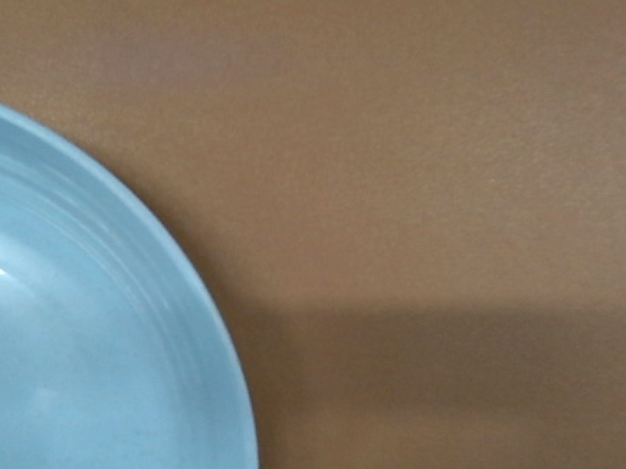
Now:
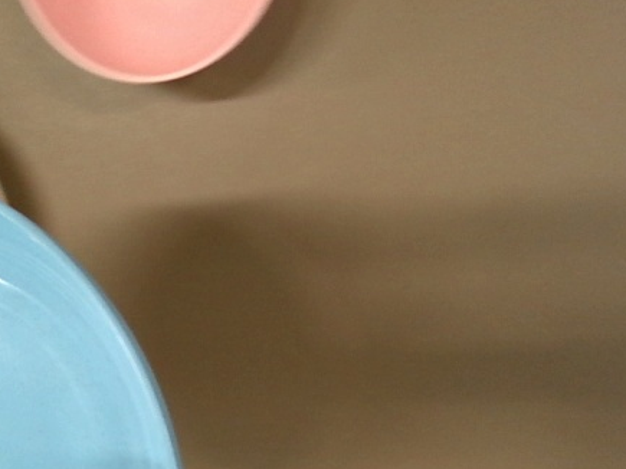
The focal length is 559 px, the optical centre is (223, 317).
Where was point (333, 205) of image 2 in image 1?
out of view
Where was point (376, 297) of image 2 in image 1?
out of view
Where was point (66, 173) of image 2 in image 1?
out of view
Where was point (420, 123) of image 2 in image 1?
out of view
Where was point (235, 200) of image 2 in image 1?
out of view
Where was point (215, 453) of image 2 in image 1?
out of view
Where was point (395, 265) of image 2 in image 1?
out of view
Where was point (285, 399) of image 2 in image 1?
out of view
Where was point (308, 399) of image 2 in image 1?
out of view
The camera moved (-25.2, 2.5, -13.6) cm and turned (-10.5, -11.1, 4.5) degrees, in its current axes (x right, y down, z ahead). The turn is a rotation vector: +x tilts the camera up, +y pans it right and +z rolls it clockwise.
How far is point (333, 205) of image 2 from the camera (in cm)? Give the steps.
In image 1: out of view, so can't triangulate
Estimated depth ~ 32.2 cm
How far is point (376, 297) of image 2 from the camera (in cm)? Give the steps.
In image 1: out of view, so can't triangulate
Estimated depth ~ 33.3 cm
